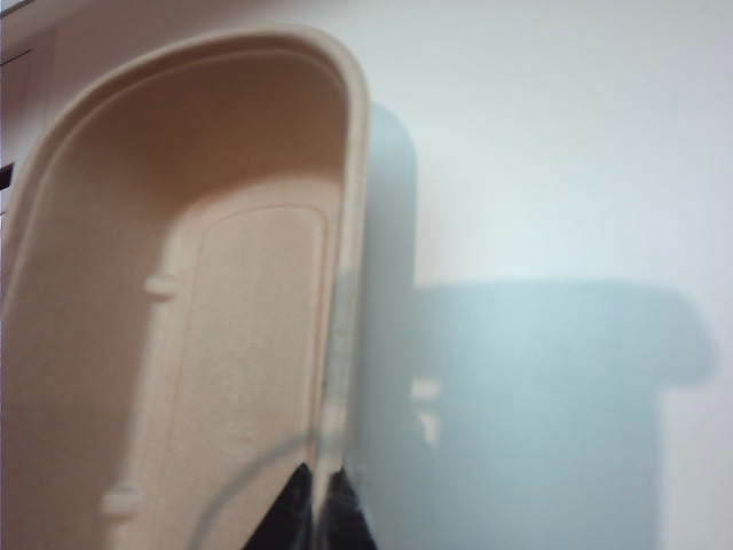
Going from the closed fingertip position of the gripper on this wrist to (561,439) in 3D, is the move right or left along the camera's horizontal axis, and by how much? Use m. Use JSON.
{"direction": "right", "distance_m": 0.056}

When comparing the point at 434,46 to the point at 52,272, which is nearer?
the point at 52,272

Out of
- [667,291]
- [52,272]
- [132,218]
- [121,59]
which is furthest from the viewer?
[121,59]

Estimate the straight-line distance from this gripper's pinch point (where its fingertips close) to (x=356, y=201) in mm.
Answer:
58

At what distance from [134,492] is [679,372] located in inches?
6.14

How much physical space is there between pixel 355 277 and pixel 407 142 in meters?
0.084

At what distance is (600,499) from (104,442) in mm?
140

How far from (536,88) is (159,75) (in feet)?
0.391

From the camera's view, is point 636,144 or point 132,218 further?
point 132,218

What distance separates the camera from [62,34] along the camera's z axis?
0.282 metres

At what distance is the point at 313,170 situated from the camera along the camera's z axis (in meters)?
0.178

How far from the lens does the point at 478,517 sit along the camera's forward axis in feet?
0.428

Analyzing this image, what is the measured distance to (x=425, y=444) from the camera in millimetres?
141

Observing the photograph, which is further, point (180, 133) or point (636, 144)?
point (180, 133)

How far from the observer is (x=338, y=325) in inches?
4.22

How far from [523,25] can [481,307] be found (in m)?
0.103

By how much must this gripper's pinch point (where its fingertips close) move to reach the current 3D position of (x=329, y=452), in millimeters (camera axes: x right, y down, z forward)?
(1, -4, 0)

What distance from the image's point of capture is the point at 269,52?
0.150 m

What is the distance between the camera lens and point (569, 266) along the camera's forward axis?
146mm

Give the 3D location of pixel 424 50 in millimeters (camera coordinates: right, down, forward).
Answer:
(19, -82, 193)

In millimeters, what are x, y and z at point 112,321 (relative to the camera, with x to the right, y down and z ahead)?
(-85, 16, 170)

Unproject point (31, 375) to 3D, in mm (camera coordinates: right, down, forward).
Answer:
(-97, 29, 148)

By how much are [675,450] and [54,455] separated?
0.163 m

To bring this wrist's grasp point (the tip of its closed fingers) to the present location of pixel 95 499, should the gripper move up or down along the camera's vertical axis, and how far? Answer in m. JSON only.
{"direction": "down", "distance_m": 0.029}

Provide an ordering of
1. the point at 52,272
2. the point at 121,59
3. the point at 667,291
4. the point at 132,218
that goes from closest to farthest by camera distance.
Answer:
the point at 667,291 → the point at 52,272 → the point at 132,218 → the point at 121,59

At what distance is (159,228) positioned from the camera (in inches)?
7.36

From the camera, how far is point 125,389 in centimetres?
16.9
